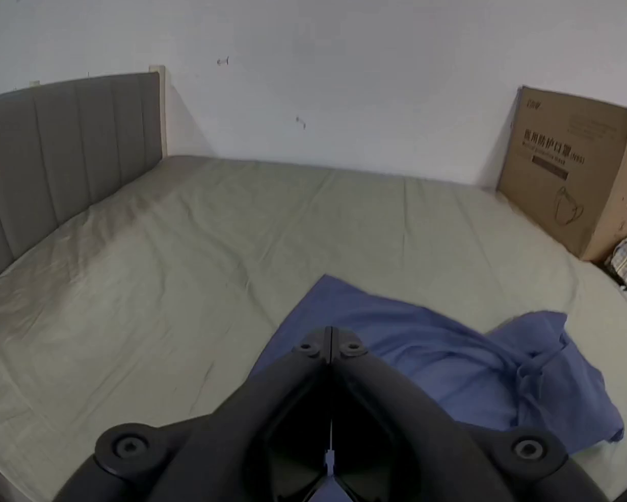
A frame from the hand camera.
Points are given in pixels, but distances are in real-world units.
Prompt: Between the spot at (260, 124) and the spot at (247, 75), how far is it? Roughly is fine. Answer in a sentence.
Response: The segment joining the spot at (247, 75) and the spot at (260, 124) has a length of 20 centimeters.

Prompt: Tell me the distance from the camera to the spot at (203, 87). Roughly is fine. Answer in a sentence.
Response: The distance from the camera to the spot at (203, 87) is 98 centimeters.

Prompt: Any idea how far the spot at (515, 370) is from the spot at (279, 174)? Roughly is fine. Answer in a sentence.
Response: The Euclidean distance from the spot at (515, 370) to the spot at (279, 174) measures 90 centimeters.

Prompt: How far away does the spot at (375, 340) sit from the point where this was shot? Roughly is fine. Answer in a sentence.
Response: From the lens, the spot at (375, 340) is about 42 centimeters away.

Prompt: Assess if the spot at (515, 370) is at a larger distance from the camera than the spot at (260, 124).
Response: no

